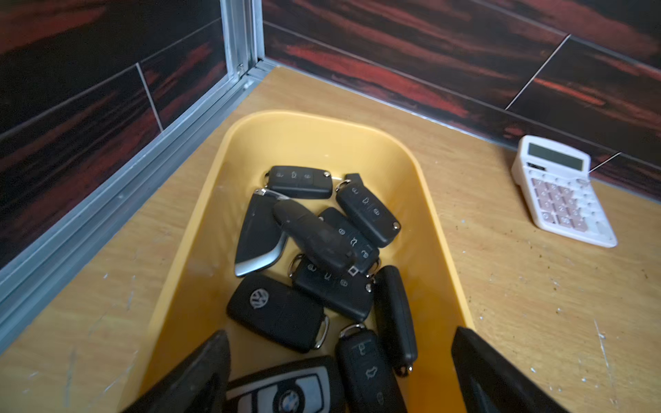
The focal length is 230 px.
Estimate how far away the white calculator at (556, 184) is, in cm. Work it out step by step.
Physical span ≈ 15.2 cm
Edge pixels: (541, 137), (574, 238)
Span in the image = √((574 - 541)² + (238 - 137)²) = 106 px
Distance = focal length × physical span / span in the image = 230 × 15.2 / 106 = 33.0 cm
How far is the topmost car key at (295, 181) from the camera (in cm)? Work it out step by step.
Physical span ≈ 6.6 cm
Edge pixels: (267, 180), (332, 184)
Span in the image = √((332 - 267)² + (184 - 180)²) = 65 px
Distance = focal length × physical span / span in the image = 230 × 6.6 / 65 = 23.4 cm
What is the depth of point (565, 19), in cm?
30.9
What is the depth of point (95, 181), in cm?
23.2
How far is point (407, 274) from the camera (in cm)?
19.6
